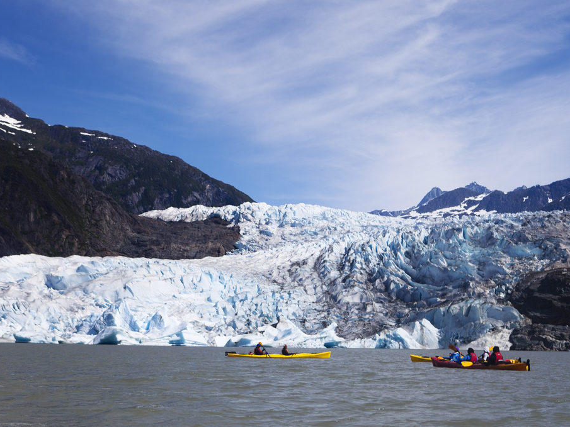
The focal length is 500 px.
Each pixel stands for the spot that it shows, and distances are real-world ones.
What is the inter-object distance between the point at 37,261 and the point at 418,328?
48.8 meters

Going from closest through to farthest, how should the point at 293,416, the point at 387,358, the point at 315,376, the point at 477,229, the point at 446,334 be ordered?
1. the point at 293,416
2. the point at 315,376
3. the point at 387,358
4. the point at 446,334
5. the point at 477,229

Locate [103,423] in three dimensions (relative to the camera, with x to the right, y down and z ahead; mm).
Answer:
(-4498, 5223, 12568)

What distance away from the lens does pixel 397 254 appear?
65.0m

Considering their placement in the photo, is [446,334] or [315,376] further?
[446,334]

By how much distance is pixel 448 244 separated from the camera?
205 ft

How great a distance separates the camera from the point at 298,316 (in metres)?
57.7

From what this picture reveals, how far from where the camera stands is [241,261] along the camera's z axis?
73.9 metres

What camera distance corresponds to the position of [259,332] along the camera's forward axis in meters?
52.8

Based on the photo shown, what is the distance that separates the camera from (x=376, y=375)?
982 inches

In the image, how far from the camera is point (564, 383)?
72.4 ft

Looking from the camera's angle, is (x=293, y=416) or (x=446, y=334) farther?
(x=446, y=334)

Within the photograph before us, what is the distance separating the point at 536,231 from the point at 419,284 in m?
16.4

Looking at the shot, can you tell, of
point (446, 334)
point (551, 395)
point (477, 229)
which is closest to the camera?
point (551, 395)

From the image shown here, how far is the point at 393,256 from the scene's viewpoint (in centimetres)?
6500

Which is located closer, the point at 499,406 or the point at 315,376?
the point at 499,406

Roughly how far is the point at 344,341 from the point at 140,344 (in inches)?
838

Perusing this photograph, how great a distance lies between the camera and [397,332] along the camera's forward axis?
168ft

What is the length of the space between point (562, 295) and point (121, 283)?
158 feet

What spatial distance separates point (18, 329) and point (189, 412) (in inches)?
1749

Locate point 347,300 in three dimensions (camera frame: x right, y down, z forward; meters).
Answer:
(7.57, 10.52, 60.24)

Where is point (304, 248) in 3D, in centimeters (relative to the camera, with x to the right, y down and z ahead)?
(294, 530, 7527)

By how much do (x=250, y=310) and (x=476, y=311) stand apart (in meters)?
24.0
